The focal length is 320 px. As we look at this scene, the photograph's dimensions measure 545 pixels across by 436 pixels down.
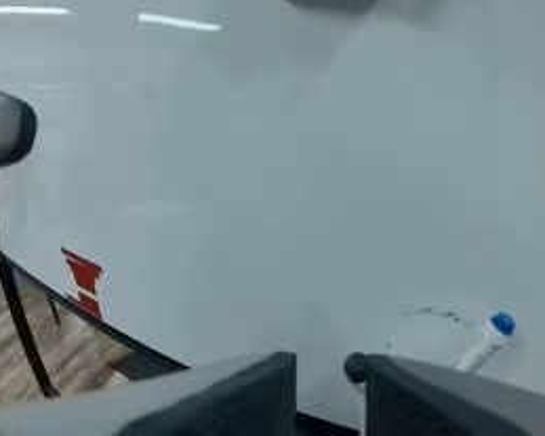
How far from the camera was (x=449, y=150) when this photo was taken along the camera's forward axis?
0.164m

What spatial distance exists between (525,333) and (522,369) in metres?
0.030

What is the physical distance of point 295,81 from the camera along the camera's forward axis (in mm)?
207

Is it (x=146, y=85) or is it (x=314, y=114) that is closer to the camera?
(x=314, y=114)

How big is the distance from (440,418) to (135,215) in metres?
0.338

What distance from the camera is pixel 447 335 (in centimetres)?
18.8

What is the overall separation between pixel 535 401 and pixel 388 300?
0.150m

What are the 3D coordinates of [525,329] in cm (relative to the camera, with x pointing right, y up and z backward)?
(15.8, -7.6, -15.9)

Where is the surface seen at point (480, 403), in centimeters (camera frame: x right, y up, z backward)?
(5.0, -4.8, -6.3)

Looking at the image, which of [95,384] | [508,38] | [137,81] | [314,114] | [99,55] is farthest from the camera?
[95,384]

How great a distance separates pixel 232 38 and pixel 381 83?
125 mm

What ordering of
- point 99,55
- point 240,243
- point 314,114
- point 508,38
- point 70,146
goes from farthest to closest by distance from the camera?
point 70,146 > point 99,55 > point 240,243 > point 314,114 > point 508,38

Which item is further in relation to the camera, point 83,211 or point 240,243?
point 83,211

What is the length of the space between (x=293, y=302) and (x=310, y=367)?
63 mm

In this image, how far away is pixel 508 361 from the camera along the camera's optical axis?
0.551ft

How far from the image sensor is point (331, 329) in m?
0.236

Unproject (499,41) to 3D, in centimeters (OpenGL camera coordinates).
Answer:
(12.4, 10.0, -13.3)

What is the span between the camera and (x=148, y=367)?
372mm

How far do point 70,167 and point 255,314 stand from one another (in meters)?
0.330

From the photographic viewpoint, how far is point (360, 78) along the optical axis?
7.18 inches

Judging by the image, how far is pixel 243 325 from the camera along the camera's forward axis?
287 millimetres

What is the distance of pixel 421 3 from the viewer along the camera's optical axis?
0.495 feet

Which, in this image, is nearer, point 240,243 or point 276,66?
point 276,66
